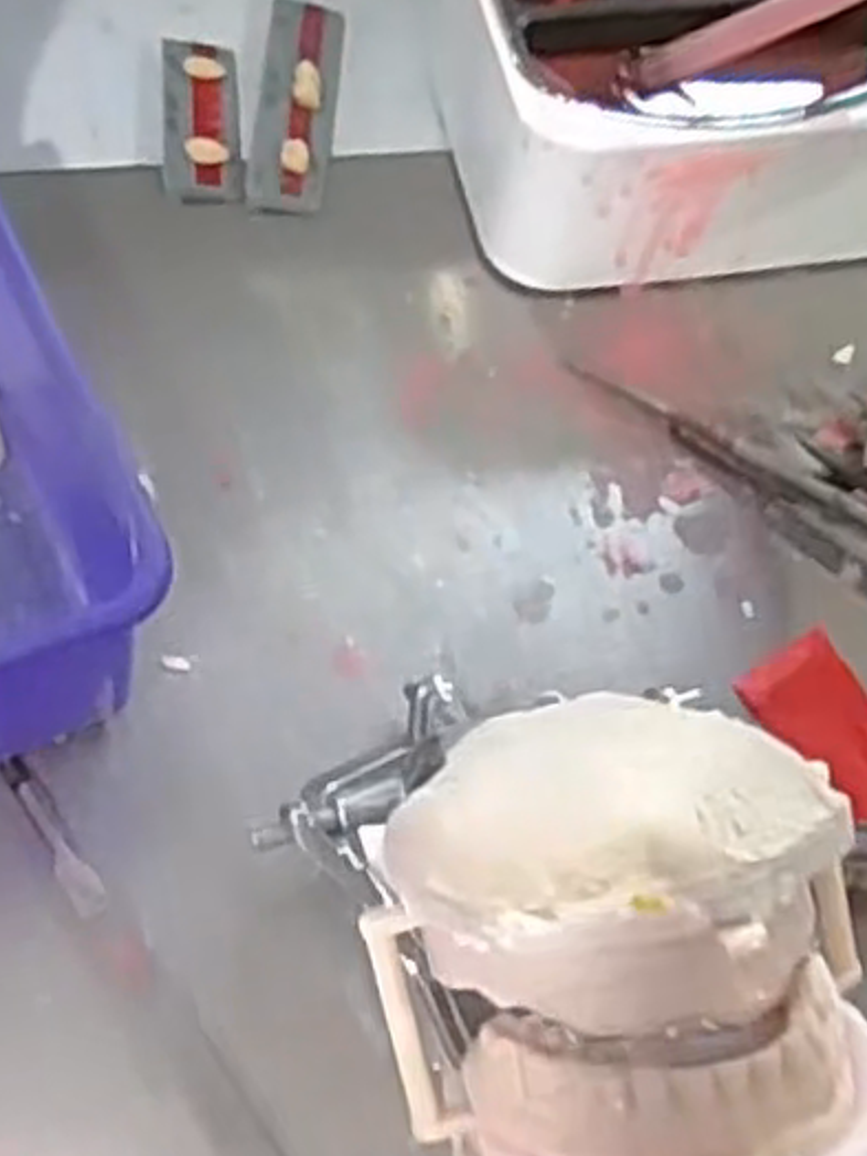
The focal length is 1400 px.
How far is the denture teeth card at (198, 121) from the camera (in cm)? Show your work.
Endpoints: (200, 42), (203, 201)
True size ≈ 4.7 cm
Apparent size = sqrt((203 - 200)^2 + (201 - 42)^2) = 159 px
Distance from the camera = focal length * true size / apparent size = 1400 * 4.7 / 159 = 41.4 cm
